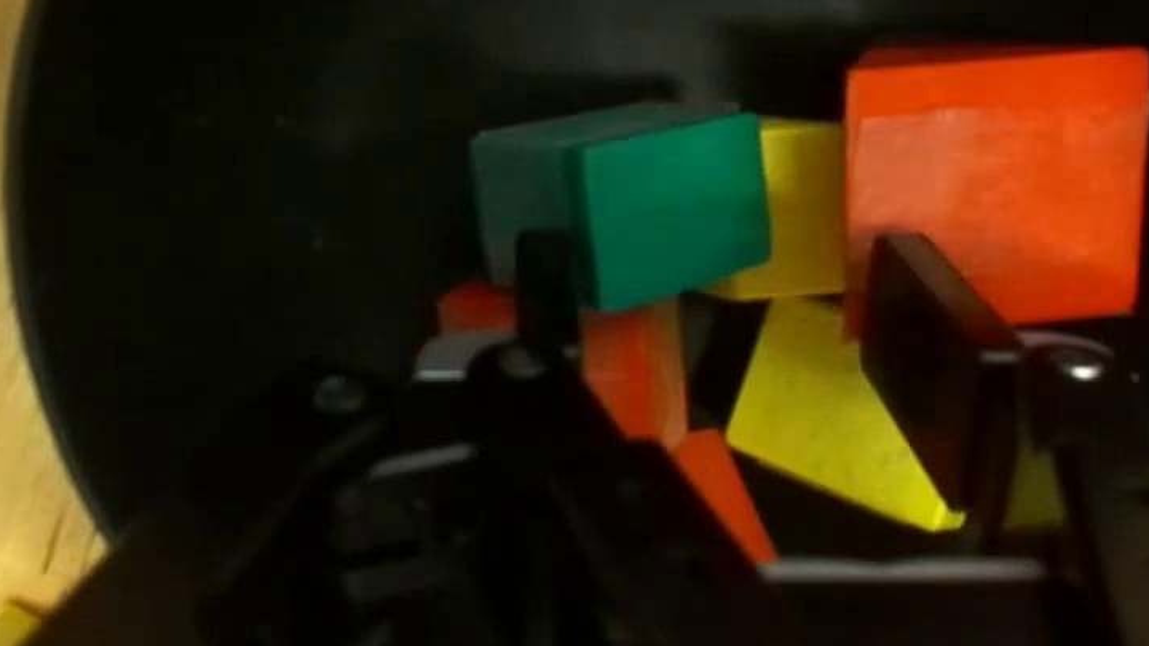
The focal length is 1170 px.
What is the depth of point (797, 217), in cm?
17.9
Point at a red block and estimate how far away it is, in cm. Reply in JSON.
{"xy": [629, 337], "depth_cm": 17.2}
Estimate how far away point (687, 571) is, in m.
0.086
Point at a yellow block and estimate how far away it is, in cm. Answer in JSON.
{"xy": [800, 142], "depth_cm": 17.7}
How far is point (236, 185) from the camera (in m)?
0.178
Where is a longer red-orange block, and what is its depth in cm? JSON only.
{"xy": [998, 134], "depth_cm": 16.7}
